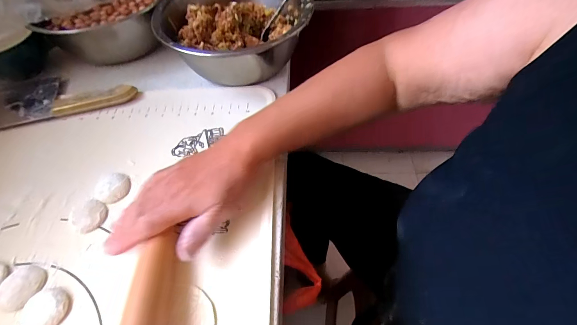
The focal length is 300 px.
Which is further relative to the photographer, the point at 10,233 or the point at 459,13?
the point at 10,233

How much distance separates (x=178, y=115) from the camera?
0.414 meters

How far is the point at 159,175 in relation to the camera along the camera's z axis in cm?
31.8

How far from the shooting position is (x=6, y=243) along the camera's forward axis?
0.309 m

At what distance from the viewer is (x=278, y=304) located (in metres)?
0.263

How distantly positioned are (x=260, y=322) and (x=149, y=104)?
0.329 m

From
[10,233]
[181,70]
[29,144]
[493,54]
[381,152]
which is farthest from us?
[381,152]

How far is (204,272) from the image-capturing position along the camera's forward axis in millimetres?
279

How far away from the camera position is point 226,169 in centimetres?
28.0

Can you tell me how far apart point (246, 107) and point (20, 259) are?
0.297m

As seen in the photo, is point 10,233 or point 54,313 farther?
point 10,233

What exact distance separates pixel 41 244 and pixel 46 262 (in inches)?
0.94

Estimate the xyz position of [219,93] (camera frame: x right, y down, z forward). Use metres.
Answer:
(-0.099, -0.100, 0.427)

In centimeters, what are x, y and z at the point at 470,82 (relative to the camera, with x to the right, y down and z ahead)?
(15.5, -6.8, 25.3)

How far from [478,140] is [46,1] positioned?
0.586 meters

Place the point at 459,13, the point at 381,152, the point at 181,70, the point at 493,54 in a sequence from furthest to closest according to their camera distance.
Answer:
the point at 381,152
the point at 181,70
the point at 459,13
the point at 493,54

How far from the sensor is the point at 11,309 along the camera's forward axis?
0.269 metres

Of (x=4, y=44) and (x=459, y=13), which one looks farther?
(x=4, y=44)

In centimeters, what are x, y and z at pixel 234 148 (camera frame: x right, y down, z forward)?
(-5.3, -1.4, 29.0)

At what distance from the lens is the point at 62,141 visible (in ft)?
1.284

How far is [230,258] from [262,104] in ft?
0.718

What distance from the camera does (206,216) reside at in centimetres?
27.5

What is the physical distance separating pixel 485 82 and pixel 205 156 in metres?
0.258
